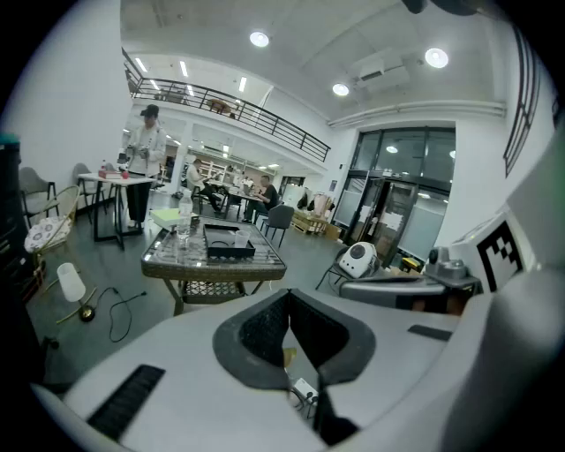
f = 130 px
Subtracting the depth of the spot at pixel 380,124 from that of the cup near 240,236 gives -8 feet.
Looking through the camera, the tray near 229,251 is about 2 feet away.
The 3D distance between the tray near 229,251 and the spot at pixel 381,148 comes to 18 feet.
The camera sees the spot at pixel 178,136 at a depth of 10 feet.
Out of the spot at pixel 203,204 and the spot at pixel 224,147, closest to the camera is the spot at pixel 203,204.
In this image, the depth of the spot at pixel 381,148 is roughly 12 feet.
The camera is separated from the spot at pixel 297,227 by 14 feet.
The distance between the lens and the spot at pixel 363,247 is 4 feet.
